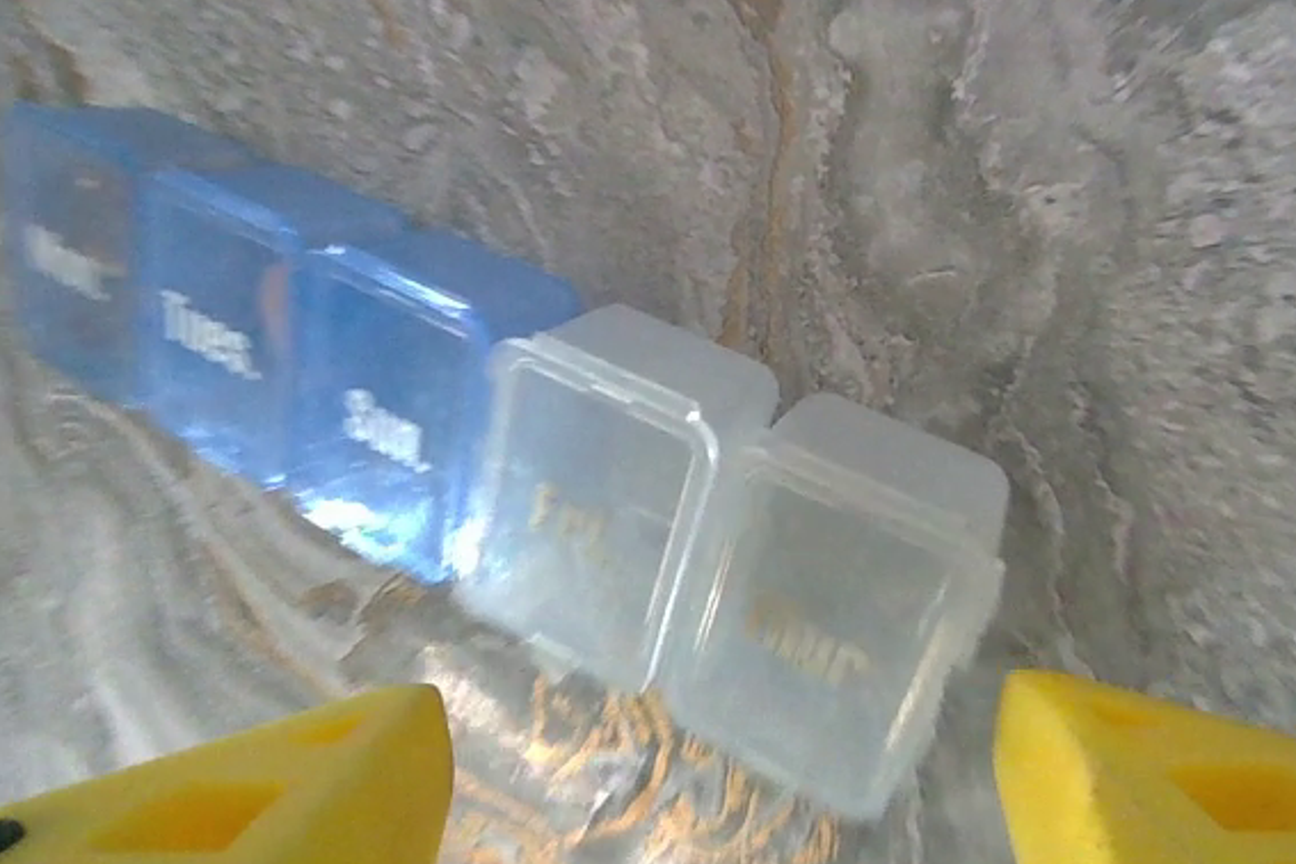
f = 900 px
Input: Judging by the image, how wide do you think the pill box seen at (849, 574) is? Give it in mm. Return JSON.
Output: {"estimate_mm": 30}
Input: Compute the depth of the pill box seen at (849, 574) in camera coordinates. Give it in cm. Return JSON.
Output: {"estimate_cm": 9.4}
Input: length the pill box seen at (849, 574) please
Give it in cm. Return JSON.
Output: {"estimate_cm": 4.3}
